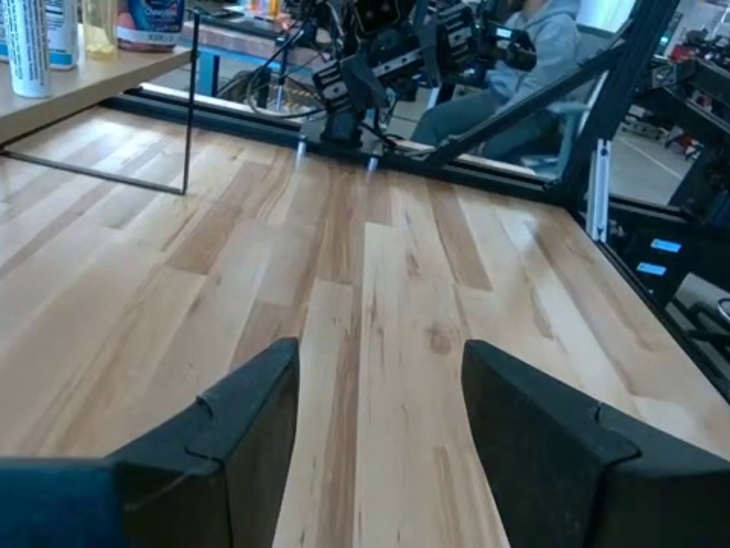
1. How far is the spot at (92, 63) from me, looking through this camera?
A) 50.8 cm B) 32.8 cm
B
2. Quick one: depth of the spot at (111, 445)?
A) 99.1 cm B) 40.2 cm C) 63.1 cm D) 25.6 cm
D
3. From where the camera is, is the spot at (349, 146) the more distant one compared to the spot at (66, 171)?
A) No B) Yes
B
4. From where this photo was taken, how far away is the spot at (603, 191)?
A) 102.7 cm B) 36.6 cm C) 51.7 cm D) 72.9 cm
D
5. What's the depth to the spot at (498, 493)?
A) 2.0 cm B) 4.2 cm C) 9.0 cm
C
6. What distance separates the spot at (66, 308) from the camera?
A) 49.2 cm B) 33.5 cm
B
